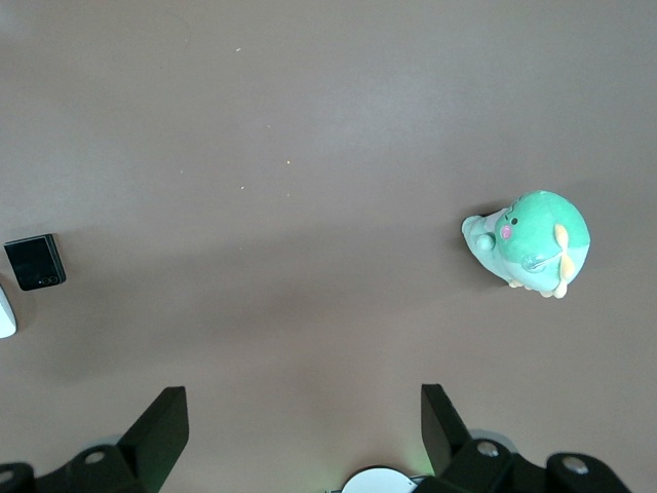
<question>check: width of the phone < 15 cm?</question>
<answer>yep</answer>
